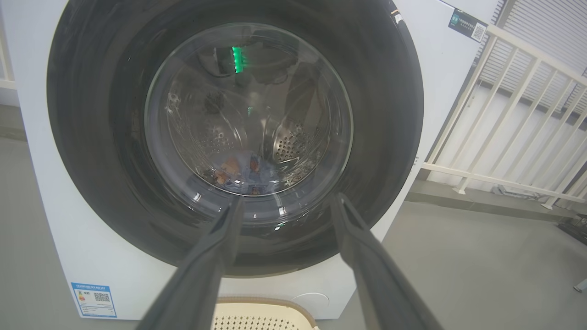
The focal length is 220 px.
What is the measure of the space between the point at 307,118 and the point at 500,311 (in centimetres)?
100.1

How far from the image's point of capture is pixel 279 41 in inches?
10.78

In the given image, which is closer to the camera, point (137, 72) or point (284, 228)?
point (137, 72)

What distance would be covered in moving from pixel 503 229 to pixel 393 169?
1.479 metres

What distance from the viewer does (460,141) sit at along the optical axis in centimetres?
135.5

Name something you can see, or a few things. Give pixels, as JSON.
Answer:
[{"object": "clothes", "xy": [240, 167]}]

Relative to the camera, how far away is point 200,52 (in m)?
0.276

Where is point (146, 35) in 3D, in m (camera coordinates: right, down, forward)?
(-0.162, -0.155, 0.237)

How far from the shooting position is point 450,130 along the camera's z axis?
52.37 inches

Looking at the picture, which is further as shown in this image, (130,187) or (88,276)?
(88,276)

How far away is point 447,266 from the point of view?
926 mm

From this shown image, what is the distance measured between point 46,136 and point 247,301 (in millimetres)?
427

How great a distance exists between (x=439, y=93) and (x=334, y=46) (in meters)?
0.187

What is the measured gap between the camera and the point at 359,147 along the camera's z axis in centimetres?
34.3

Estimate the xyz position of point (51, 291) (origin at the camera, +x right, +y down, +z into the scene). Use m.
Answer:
(-0.569, 0.271, 0.490)

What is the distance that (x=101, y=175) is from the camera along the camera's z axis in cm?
28.4

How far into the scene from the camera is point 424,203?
1.440 meters

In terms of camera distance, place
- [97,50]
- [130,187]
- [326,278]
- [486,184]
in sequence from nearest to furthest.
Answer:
[97,50]
[130,187]
[326,278]
[486,184]
